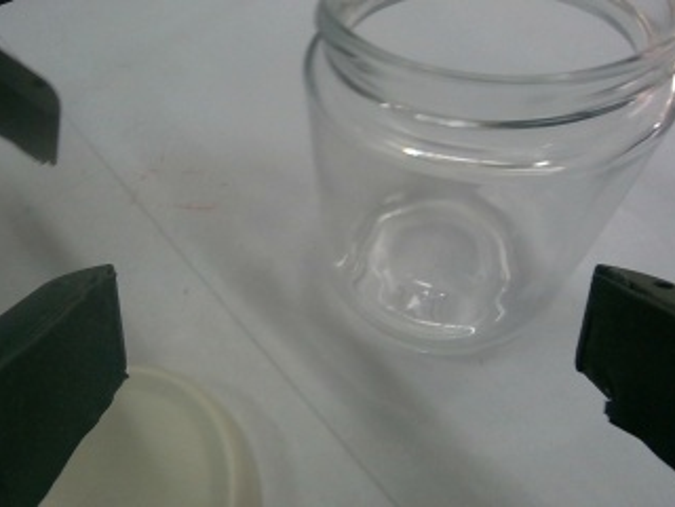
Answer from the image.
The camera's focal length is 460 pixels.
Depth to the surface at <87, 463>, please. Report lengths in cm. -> 12.8 centimeters.
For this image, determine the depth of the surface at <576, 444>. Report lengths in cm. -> 14.3 centimeters.
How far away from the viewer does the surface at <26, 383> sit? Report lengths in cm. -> 5.3 centimeters.
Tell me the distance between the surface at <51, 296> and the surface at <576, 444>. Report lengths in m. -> 0.148 meters.
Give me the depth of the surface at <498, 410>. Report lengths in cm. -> 15.0 centimeters.
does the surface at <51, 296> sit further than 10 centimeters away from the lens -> No.
